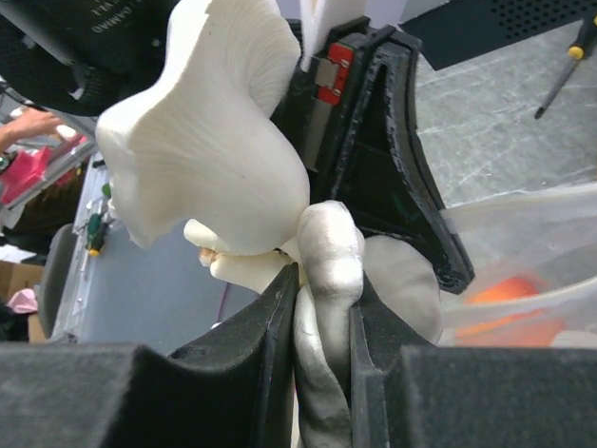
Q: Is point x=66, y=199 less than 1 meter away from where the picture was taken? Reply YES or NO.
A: NO
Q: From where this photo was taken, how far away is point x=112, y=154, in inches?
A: 4.4 inches
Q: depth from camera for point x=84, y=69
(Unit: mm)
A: 166 millimeters
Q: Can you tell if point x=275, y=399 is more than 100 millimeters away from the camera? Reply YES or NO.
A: NO
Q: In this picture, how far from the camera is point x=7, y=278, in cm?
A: 226.6 centimeters
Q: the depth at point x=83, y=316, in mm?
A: 787 millimeters
